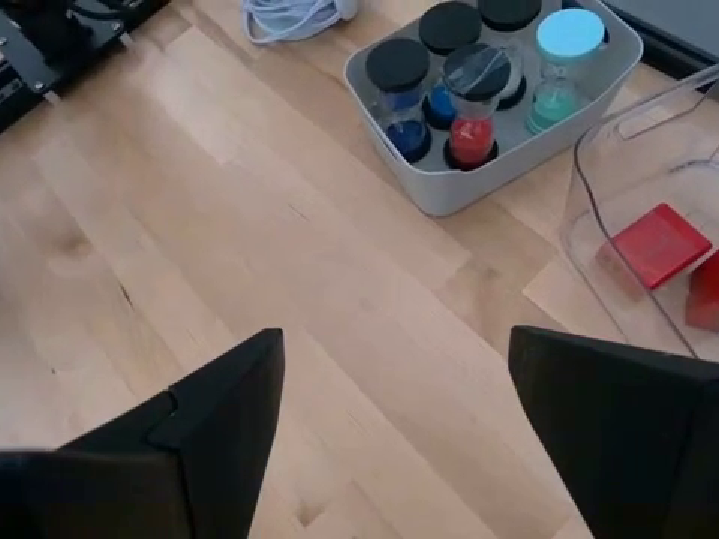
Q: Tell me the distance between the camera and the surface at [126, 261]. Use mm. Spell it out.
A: Four hundred fifty-five millimetres
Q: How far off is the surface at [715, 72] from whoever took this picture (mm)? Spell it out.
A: Three hundred twenty-three millimetres
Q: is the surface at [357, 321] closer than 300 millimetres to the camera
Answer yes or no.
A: No
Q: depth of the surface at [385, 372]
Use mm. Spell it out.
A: Three hundred seventy-five millimetres
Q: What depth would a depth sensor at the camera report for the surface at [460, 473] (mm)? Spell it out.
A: Three hundred thirty-nine millimetres
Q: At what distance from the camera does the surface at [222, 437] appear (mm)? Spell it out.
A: Seventy-one millimetres
